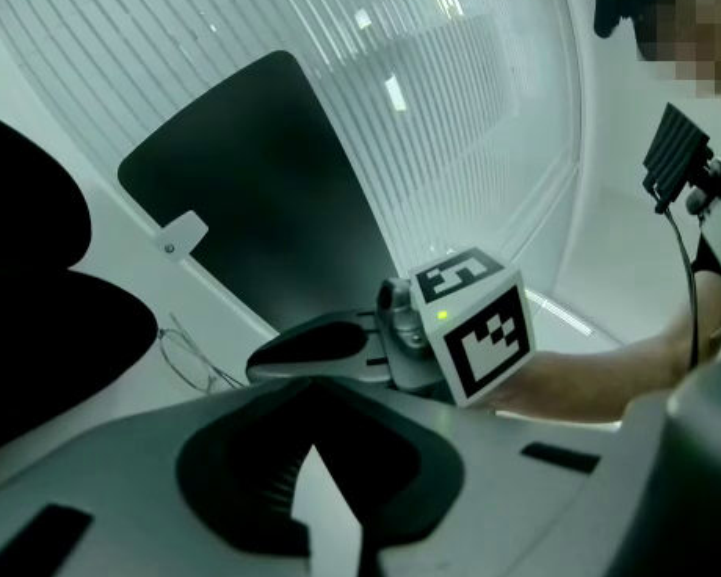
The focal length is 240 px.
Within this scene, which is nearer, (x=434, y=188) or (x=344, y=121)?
(x=344, y=121)

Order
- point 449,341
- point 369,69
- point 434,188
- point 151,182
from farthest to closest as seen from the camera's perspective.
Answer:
point 434,188 > point 369,69 > point 151,182 > point 449,341

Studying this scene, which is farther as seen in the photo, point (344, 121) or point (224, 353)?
point (344, 121)

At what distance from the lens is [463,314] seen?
0.384ft

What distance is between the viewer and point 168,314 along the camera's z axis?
16.0cm

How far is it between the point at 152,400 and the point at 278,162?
25.0 centimetres

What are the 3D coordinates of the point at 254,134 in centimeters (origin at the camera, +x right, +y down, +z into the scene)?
(-10.5, -16.3, 19.9)

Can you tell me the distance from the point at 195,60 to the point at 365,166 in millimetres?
280

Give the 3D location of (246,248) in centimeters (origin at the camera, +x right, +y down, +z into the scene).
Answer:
(-14.0, -4.9, 26.6)

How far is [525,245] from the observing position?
0.906m

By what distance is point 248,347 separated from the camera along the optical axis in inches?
10.88

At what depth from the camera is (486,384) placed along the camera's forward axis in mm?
131

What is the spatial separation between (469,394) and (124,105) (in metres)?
0.393

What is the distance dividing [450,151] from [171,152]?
1.622 ft

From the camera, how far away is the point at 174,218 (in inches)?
7.82

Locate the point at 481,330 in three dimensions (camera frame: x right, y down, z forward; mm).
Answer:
(63, 22, 121)

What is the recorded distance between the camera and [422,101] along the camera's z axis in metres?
0.349

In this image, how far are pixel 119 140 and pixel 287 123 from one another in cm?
19.2

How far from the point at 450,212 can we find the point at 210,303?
1.711 feet

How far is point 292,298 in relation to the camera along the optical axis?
13.70 inches

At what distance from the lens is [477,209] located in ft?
1.952

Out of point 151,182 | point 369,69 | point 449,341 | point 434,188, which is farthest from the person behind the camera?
point 434,188

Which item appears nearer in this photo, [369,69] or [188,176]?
[188,176]
